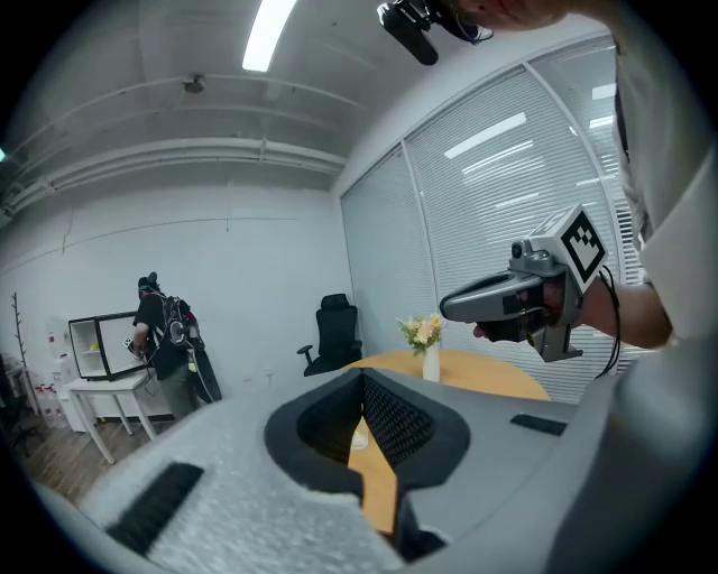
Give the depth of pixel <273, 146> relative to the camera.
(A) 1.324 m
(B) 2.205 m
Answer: A
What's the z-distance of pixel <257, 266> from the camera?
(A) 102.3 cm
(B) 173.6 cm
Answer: B
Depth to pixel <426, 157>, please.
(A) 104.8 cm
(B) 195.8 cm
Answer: A
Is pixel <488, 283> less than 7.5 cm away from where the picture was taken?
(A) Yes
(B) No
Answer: B
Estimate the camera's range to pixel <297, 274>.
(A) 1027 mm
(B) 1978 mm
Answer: B
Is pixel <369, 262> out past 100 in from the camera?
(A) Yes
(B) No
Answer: B
